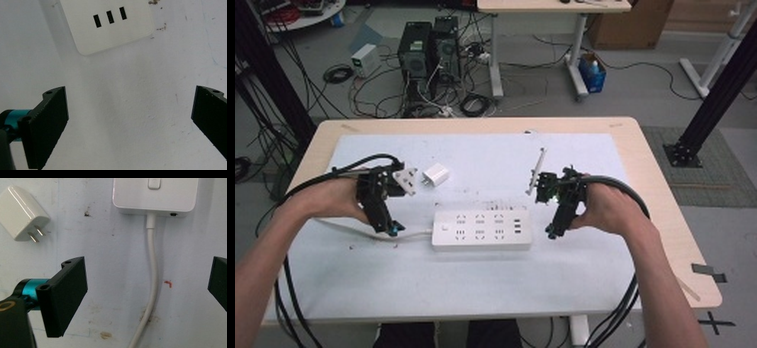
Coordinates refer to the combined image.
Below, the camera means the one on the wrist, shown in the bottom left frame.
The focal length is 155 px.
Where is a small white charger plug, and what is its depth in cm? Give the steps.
Location: (20, 214)
Endpoints: (5, 229), (37, 201)
Size in pixels = sqrt((37 - 5)**2 + (229 - 201)**2) = 43 px
Real size ~ 5.1 cm
Depth = focal length * real size / size in pixels = 155 * 5.1 / 43 = 18.4 cm
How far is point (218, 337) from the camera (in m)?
0.194
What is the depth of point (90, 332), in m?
0.214
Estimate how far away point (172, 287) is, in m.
0.194
